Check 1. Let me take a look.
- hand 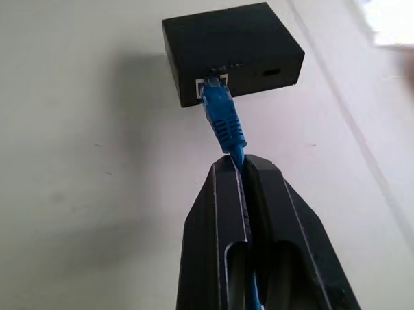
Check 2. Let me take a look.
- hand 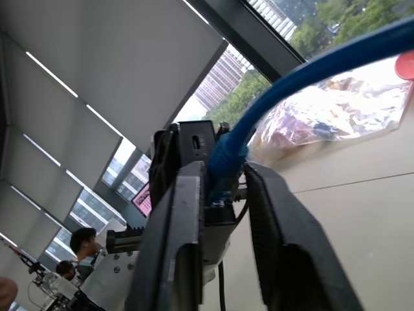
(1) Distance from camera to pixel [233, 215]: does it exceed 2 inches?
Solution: yes
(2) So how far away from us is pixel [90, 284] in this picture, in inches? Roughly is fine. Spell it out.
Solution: nine inches
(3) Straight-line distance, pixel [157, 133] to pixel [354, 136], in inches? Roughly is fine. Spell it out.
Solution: fifteen inches
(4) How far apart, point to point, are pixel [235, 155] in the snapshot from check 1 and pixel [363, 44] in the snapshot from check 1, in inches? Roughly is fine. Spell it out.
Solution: seven inches
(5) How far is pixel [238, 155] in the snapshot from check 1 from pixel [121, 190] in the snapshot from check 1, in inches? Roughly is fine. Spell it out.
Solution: three inches
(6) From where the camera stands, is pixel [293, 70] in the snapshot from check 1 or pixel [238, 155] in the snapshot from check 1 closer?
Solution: pixel [238, 155] in the snapshot from check 1
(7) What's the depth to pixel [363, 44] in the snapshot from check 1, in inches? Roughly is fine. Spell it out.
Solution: eight inches
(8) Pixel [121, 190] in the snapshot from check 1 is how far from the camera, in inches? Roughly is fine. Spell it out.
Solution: five inches
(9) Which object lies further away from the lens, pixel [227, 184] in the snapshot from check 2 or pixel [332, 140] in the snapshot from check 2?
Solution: pixel [332, 140] in the snapshot from check 2
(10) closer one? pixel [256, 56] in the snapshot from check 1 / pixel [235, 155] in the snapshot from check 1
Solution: pixel [235, 155] in the snapshot from check 1
